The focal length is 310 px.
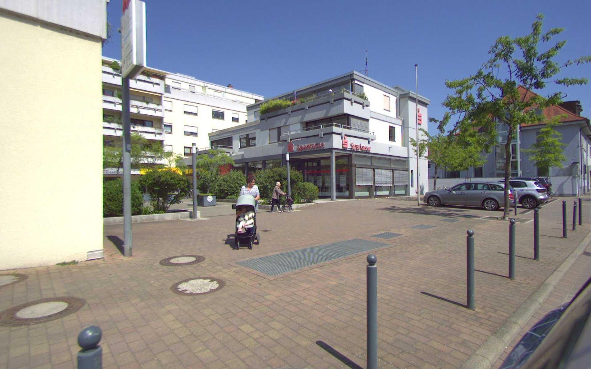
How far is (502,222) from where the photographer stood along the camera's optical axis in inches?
429

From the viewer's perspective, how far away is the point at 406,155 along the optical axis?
28138mm

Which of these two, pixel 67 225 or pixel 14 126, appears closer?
pixel 14 126

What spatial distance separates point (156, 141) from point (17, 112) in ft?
109

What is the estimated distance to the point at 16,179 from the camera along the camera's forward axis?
15.8 ft

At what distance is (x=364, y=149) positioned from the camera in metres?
23.2

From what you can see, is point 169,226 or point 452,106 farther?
point 452,106

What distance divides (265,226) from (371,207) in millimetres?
8291

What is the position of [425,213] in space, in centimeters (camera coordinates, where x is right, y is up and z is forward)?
(597, -140, 1360)

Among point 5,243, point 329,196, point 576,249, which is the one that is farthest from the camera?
point 329,196

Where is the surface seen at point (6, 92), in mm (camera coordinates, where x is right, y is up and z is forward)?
(-4386, 1310, 4707)

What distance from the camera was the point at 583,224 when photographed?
10441 millimetres

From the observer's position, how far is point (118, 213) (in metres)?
11.2

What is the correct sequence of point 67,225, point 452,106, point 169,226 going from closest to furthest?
point 67,225, point 169,226, point 452,106

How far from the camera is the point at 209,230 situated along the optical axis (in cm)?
877

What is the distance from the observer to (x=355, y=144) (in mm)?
22215

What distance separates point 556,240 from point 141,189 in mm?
13756

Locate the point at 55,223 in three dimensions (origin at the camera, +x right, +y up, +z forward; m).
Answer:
(-3.94, -0.69, 5.11)

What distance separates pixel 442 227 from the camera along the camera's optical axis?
972 centimetres

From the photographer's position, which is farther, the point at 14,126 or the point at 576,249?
the point at 576,249

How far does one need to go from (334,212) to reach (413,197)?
1313cm

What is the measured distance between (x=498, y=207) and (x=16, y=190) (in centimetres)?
1815

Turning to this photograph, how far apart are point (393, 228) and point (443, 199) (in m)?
9.37
